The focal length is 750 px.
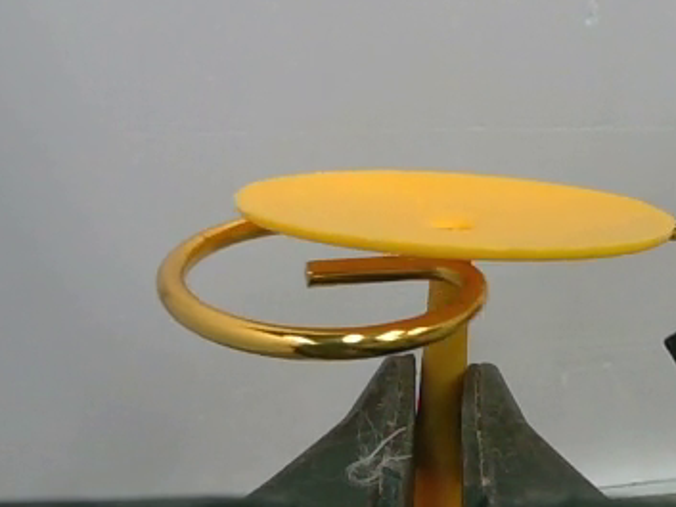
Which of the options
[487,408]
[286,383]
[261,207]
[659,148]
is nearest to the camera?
[487,408]

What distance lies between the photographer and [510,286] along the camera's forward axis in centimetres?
41.5

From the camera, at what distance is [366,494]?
0.267 ft

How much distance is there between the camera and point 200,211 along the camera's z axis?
1.256 feet

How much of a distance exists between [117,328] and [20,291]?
0.159ft

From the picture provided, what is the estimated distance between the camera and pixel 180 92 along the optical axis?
0.359 m

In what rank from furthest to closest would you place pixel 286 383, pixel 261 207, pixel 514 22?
pixel 286 383 > pixel 514 22 > pixel 261 207

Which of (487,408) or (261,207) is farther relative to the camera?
(261,207)

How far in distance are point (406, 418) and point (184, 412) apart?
1.117 feet

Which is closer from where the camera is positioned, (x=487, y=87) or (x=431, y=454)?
(x=431, y=454)

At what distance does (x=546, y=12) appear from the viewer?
1.165 ft

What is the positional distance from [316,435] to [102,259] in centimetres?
15.6

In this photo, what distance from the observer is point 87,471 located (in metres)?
0.441

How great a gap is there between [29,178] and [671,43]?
31.8cm

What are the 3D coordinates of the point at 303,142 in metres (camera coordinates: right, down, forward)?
(-0.015, -0.053, 0.373)

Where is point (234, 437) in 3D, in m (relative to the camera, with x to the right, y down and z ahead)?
(-0.058, 0.106, 0.440)

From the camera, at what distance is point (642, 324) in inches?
17.04

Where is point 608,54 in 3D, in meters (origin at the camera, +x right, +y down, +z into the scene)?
(0.135, -0.100, 0.365)

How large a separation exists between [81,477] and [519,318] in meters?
0.266

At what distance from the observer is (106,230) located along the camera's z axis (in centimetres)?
38.3

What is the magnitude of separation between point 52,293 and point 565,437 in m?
0.310

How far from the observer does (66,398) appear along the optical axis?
1.379 ft

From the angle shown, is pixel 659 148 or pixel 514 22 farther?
pixel 659 148
